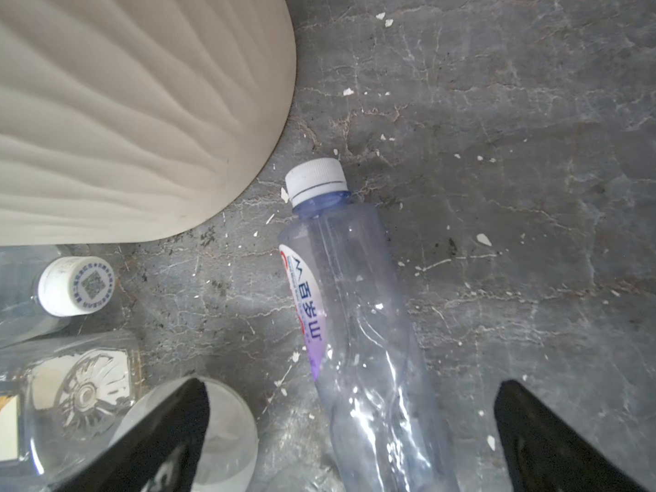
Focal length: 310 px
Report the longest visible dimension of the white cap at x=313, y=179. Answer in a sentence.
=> I make the white cap at x=313, y=179 about 1.2 in.
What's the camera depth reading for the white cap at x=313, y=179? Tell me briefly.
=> 6.2 in from the camera.
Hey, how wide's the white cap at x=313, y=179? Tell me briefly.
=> About 0.7 in across.
